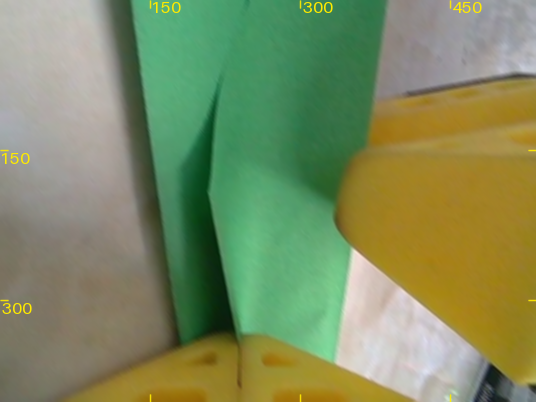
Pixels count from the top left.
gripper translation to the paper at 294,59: Right 0.9 cm, up 5.3 cm and forward 1.6 cm
